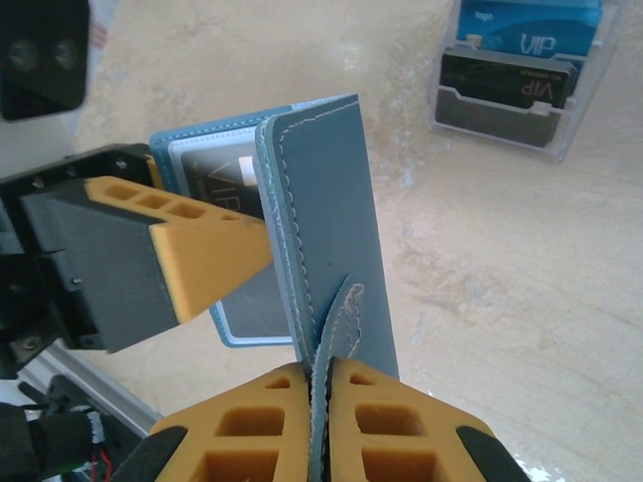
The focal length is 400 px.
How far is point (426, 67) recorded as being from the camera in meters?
0.35

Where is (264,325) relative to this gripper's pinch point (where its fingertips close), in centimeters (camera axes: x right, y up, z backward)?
(-2.4, -0.4, -7.6)

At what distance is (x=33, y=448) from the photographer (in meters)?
0.39

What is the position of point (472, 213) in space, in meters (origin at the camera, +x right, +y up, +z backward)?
(0.120, 0.020, -0.309)

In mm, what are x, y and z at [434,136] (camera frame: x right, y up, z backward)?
(98, 87, -334)

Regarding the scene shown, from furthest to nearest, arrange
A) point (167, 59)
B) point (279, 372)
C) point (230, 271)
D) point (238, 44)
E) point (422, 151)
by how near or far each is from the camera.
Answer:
point (167, 59)
point (238, 44)
point (422, 151)
point (230, 271)
point (279, 372)

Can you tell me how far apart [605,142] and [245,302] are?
0.27 metres

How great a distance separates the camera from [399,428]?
72 millimetres

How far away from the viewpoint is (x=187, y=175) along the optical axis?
15.6cm

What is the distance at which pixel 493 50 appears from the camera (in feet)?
0.92

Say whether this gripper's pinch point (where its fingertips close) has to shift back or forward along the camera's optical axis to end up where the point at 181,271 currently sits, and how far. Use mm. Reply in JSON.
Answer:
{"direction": "forward", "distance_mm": 29}

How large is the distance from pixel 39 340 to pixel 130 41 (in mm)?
568

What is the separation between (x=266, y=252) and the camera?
0.457 feet

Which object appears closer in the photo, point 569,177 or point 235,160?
point 235,160

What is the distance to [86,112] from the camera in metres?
0.60

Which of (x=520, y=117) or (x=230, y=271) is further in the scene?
(x=520, y=117)

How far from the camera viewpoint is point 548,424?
26.4 cm

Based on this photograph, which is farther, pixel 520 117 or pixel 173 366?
pixel 173 366

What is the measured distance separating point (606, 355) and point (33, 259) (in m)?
0.32

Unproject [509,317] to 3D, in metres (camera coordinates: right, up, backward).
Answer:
(0.138, -0.057, -0.285)

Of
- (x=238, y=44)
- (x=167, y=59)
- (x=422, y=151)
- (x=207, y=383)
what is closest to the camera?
(x=422, y=151)

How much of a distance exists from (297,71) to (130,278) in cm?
34.8

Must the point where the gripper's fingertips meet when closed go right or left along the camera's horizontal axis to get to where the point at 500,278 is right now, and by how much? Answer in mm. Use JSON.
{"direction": "right", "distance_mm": 134}

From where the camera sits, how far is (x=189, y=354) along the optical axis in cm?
42.2

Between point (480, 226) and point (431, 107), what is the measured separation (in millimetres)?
104

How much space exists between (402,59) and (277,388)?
1.157 feet

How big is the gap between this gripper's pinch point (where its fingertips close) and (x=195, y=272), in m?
0.06
